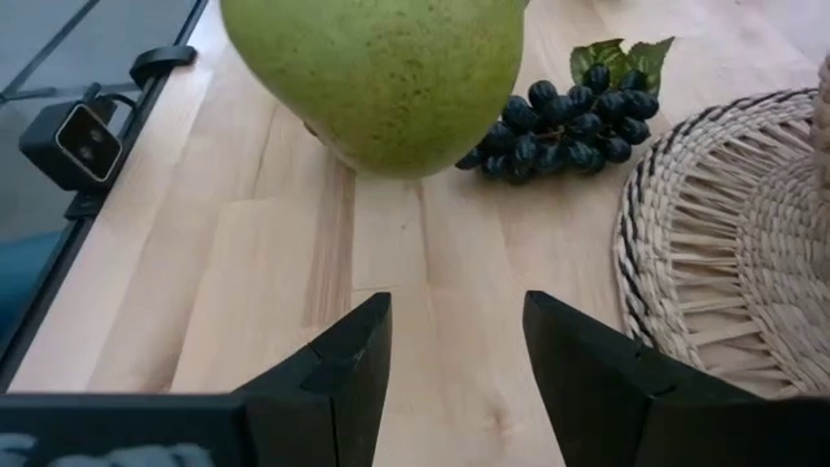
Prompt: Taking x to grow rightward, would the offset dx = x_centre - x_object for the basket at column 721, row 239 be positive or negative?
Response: negative

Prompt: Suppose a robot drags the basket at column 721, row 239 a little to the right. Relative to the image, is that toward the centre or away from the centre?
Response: away from the centre

